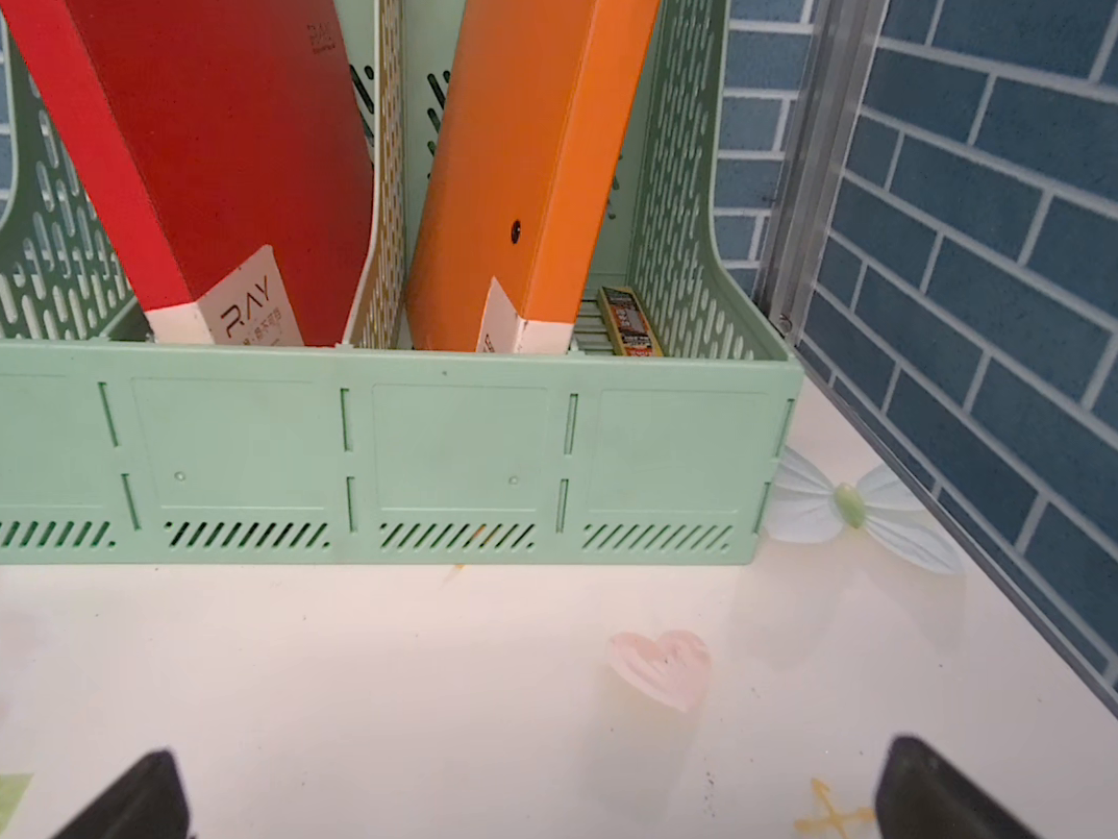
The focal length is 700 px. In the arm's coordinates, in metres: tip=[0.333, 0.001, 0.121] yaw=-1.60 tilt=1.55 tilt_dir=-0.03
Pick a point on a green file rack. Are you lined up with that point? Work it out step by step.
Green file rack: pixel (325, 460)
Where the gripper would land if it went straight down: below the picture
Gap right in the picture ≈ -0.065 m
Gap up in the picture ≈ 0.151 m
Picture right, in the arm's axes = (cos(yaw), sin(yaw)) = (cos(-1.60), sin(-1.60)) = (-0.029, -1.000)
Picture up, in the arm's axes = (-sin(yaw), cos(yaw)) = (1.000, -0.029)
Move = gap right × picture right + gap up × picture up = -0.065 × (-0.029, -1.000) + 0.151 × (1.000, -0.029) = (0.153, 0.061) m
Goal = tip + move = (0.333, 0.001) + (0.153, 0.061) = (0.486, 0.062) m
Length of the move = √(0.153² + 0.061²) = 0.165 m
Lined up (within 0.02 m)? 0.165 ≥ 0.02, so no
